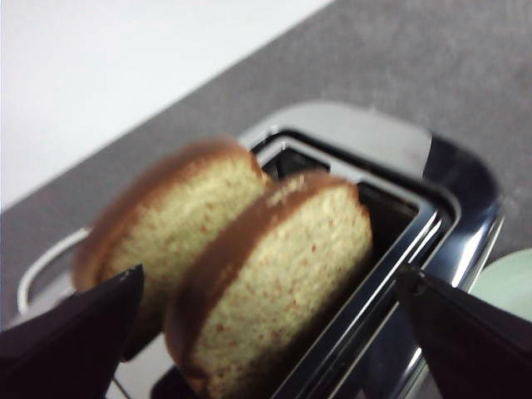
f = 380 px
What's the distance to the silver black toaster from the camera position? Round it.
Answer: 19 cm
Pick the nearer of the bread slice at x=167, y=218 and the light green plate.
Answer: The bread slice
